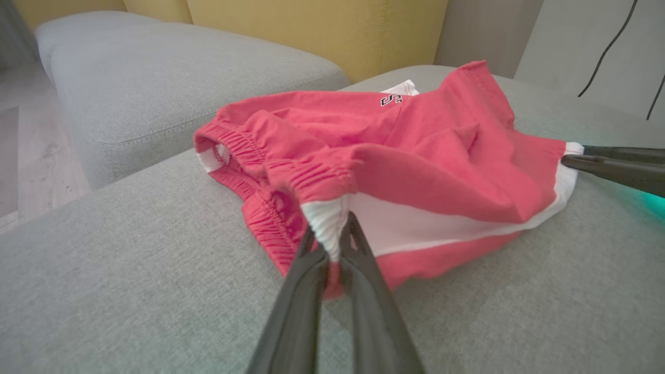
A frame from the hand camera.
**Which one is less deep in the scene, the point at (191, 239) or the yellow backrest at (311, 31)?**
The point at (191, 239) is closer to the camera.

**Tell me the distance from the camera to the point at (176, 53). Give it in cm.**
It's about 58.4 cm away.

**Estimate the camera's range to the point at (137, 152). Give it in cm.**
36.7 cm or so.

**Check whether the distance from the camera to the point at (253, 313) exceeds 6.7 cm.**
yes

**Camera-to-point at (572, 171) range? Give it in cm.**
The point at (572, 171) sits about 21.0 cm away.

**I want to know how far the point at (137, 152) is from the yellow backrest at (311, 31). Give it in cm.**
55.5 cm

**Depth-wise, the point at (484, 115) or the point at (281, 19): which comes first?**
The nearer one is the point at (484, 115).

